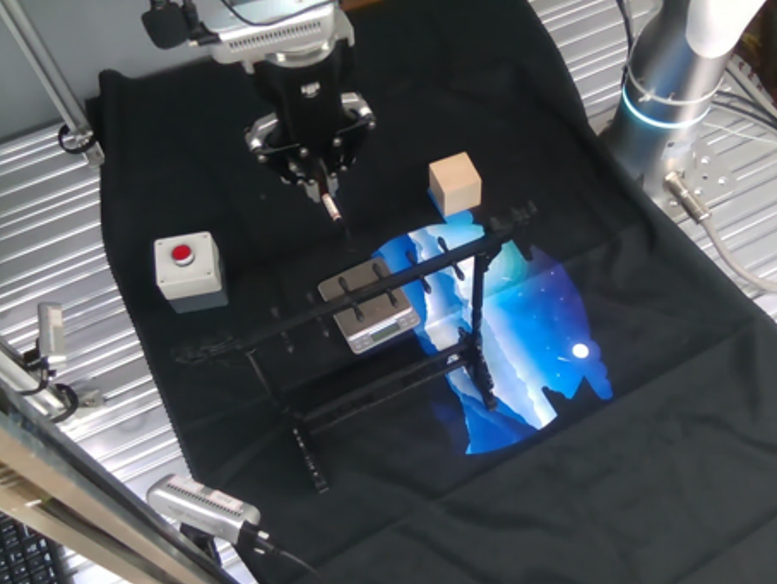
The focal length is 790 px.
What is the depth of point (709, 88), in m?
1.034
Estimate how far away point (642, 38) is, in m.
1.020
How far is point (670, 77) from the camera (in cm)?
101.0
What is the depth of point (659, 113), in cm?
106.7
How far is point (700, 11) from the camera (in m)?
0.894
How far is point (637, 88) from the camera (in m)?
1.061
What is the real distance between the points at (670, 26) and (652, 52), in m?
0.049
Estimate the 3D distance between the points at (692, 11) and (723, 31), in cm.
5.9
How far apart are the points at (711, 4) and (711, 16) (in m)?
0.019
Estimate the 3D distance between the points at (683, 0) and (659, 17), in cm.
6.7
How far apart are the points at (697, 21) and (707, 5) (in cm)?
2.7
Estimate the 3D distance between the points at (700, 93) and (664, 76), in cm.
5.9
